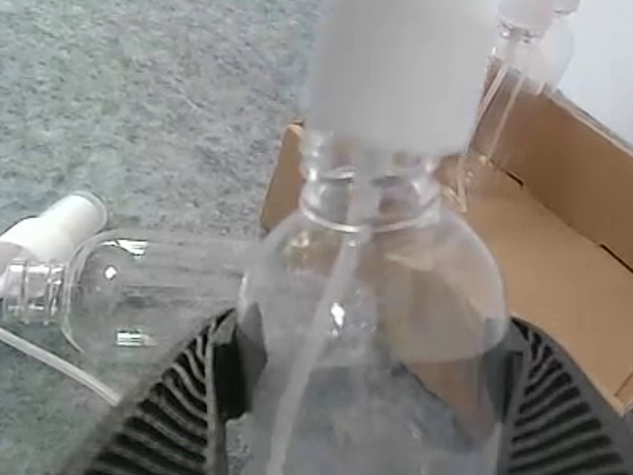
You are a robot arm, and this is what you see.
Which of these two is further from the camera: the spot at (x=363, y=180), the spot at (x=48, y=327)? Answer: the spot at (x=48, y=327)
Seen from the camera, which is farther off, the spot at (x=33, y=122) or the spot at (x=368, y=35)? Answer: the spot at (x=33, y=122)
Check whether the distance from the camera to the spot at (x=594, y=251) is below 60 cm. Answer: yep
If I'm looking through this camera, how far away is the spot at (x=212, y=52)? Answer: 38 cm
